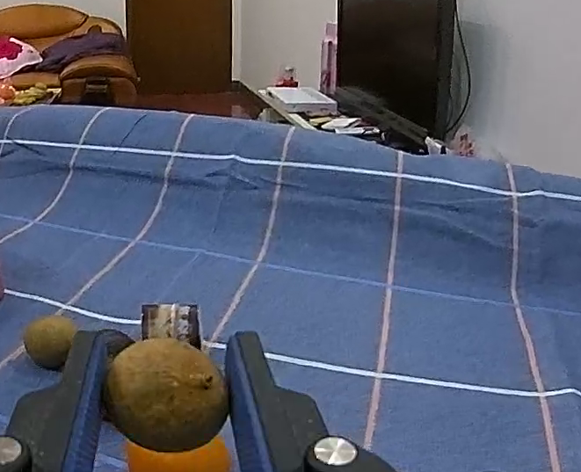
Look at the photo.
Input: If you stretched a string from the blue checked cloth at (417, 271) straight to the brown-green round fruit at (166, 392), how long would it be?
1. 18.0 centimeters
2. 28.5 centimeters
3. 11.3 centimeters
4. 7.1 centimeters
Output: 2
Input: In this picture, how far from the camera is pixel (70, 85)?
1. 175.3 centimeters
2. 300.0 centimeters
Output: 2
Input: Please report the distance between the lens and the small brown fruit at (49, 341).
1. 7.1 centimeters
2. 23.9 centimeters
3. 13.0 centimeters
4. 43.8 centimeters
Output: 2
Input: Give me the range from the camera to the brown-green round fruit at (166, 392).
1. 4.7 centimeters
2. 10.2 centimeters
Output: 2
Input: Camera-to-small dark cylinder at (170, 320) range?
1. 5.0 centimeters
2. 8.5 centimeters
3. 14.5 centimeters
4. 24.6 centimeters
Output: 4
